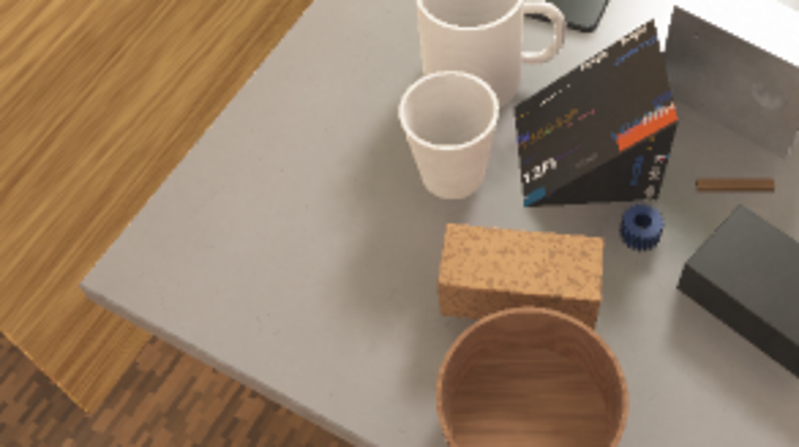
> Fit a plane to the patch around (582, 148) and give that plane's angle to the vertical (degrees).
46°.
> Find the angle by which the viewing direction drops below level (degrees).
59°.
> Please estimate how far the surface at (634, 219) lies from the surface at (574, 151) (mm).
72 mm.
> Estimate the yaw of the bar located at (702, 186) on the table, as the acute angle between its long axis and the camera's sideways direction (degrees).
3°.
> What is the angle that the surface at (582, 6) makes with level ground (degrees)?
0°.
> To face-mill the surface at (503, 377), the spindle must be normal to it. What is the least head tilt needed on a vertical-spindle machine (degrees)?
0°.
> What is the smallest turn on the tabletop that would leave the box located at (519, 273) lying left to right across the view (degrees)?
9°.
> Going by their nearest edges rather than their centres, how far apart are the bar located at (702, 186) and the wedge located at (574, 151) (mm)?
33 mm.
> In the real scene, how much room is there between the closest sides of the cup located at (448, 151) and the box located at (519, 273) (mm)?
47 mm.
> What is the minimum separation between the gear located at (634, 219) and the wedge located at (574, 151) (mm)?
16 mm.
